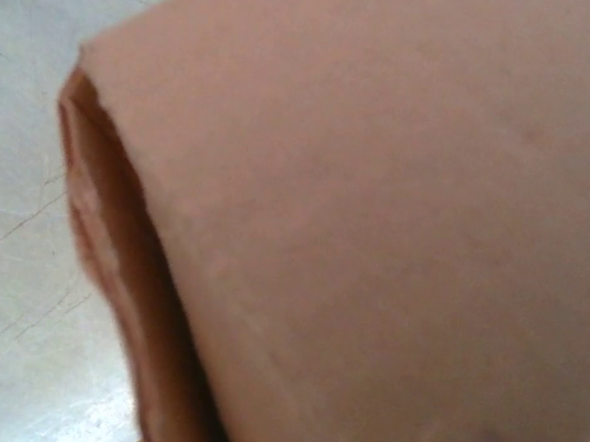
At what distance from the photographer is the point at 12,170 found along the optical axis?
167mm

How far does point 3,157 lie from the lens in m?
0.165

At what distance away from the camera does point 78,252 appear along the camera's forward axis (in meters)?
0.180

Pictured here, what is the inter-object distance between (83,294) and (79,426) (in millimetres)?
52

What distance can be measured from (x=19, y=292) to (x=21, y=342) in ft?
0.059

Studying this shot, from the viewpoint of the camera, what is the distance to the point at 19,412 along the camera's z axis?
175 mm

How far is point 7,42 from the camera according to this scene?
0.163 meters

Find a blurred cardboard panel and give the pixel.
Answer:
(417, 215)

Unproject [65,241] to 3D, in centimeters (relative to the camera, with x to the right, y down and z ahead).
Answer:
(-8.4, 0.8, 18.1)

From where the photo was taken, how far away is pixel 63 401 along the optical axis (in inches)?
7.30

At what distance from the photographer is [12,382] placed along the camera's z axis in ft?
0.567

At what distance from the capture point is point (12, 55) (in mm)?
164

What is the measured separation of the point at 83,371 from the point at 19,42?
0.398 ft

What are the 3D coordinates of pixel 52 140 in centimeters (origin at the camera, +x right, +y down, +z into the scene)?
(-8.6, -2.9, 17.6)
